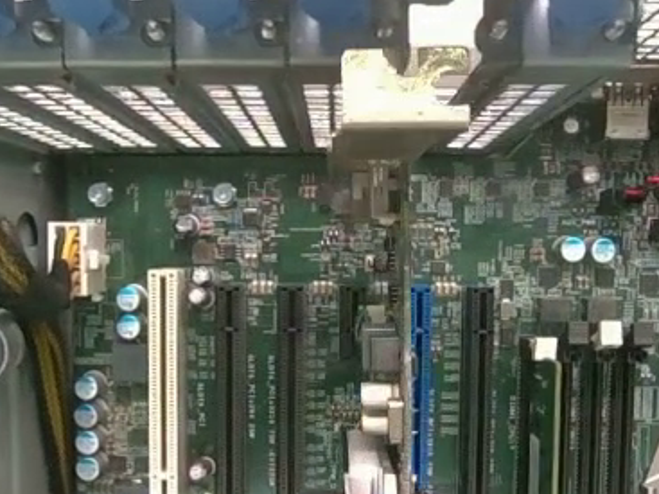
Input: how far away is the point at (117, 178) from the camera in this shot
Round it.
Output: around 24 cm
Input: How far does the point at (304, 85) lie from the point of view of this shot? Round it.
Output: around 14 cm
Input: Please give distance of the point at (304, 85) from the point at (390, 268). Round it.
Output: around 10 cm
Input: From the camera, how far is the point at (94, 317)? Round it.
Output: around 24 cm
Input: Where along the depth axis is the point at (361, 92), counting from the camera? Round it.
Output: around 13 cm
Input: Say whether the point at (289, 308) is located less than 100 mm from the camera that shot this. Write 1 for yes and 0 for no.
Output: 0
